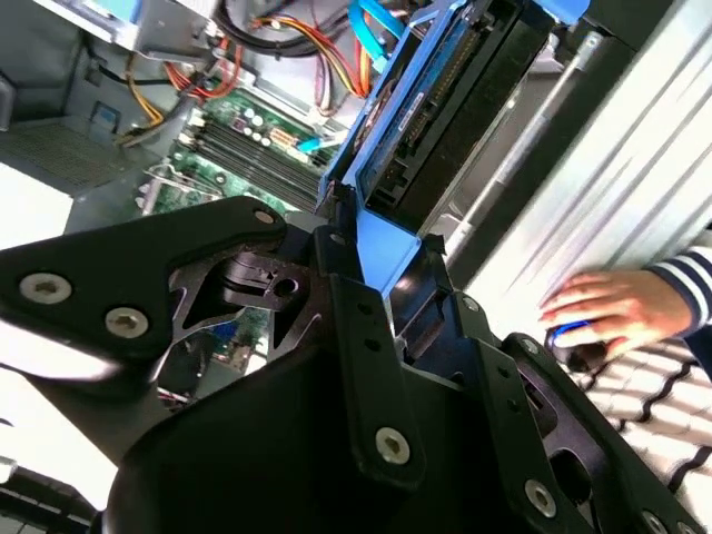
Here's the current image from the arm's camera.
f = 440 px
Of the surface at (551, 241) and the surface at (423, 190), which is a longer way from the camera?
The surface at (551, 241).
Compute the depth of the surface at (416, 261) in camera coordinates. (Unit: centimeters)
Around 15 cm.
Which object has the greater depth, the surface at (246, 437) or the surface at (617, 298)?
The surface at (617, 298), by depth.
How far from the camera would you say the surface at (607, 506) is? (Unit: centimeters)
Approximately 8 cm.
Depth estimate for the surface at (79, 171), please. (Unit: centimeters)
Estimated at 32 cm.
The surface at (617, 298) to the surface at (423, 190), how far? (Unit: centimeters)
My estimate is 40 cm.
